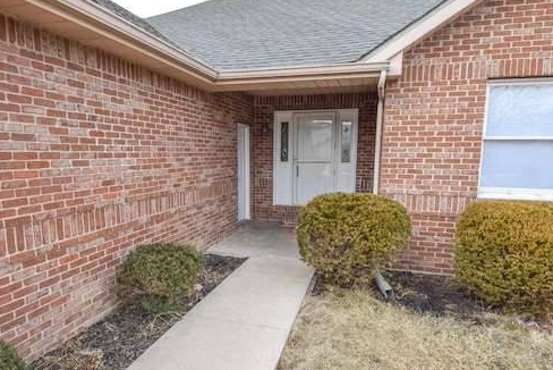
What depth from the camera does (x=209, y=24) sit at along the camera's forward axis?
730cm

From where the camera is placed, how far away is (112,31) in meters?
2.88

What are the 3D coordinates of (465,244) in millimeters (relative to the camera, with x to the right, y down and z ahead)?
(2080, 663, 3799)

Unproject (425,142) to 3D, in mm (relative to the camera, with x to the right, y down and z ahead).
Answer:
(1976, -562, 4578)

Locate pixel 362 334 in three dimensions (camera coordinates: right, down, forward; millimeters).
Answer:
(797, 1402, 3150)

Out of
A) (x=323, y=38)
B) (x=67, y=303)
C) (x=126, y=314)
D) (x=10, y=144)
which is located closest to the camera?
(x=10, y=144)

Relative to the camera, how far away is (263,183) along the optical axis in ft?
25.7

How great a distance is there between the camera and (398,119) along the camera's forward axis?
4.64m

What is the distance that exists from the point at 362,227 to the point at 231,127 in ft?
12.2

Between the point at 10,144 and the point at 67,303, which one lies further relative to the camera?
the point at 67,303

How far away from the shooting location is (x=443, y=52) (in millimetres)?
4399

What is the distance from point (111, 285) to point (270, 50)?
13.6ft

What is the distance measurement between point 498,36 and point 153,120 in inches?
171

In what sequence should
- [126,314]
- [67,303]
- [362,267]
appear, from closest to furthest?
[67,303] → [126,314] → [362,267]

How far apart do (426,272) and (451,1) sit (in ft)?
11.2

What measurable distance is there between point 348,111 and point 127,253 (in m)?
5.38

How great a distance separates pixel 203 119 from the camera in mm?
5477

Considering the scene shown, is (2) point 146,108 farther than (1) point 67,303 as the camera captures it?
Yes

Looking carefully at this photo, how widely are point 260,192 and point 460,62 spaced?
475 cm

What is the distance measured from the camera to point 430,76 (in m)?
4.48

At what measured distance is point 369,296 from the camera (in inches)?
155

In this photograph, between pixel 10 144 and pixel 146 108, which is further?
pixel 146 108

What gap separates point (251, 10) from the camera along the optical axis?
781 cm
